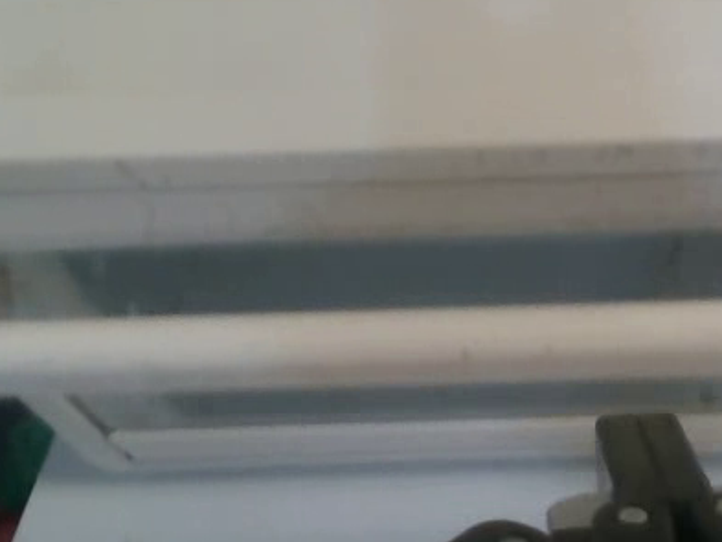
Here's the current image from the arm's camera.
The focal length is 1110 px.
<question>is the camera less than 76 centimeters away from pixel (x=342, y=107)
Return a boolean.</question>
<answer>true</answer>
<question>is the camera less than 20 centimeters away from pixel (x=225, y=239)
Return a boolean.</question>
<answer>false</answer>
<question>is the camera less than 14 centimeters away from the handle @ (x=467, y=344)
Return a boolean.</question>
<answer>false</answer>
